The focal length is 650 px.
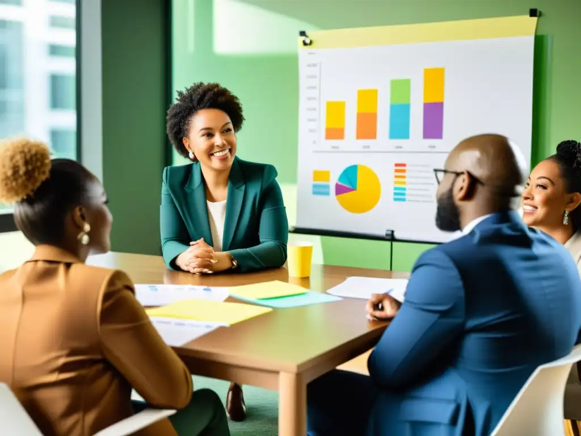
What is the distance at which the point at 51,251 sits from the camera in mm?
1274

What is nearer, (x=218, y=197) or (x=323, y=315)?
(x=323, y=315)

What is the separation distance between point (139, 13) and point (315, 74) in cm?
132

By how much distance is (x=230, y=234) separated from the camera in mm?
2572

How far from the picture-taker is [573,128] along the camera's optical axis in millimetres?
3289

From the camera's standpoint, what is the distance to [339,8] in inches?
151

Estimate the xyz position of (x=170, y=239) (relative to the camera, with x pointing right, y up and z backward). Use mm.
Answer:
(-467, -85, -2539)

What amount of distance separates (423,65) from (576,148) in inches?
58.2

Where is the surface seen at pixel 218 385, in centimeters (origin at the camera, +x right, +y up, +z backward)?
(-35, -82, -321)

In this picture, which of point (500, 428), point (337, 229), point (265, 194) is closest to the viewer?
point (500, 428)

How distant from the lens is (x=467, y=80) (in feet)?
11.4

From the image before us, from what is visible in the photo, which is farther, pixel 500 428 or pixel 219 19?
pixel 219 19

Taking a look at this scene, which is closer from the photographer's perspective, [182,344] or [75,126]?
[182,344]

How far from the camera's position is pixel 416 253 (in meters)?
3.70

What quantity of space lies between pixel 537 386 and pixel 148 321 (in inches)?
30.6

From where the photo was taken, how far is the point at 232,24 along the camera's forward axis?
165 inches

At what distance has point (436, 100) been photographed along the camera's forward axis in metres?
3.54

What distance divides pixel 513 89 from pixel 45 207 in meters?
2.73

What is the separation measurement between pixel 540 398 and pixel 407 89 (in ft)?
8.26

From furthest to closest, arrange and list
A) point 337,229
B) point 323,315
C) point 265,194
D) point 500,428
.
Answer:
1. point 337,229
2. point 265,194
3. point 323,315
4. point 500,428

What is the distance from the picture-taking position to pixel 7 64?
359cm

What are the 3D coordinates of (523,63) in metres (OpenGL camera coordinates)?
(1.19, 0.79, -3.33)

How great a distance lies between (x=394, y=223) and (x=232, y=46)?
1563 mm
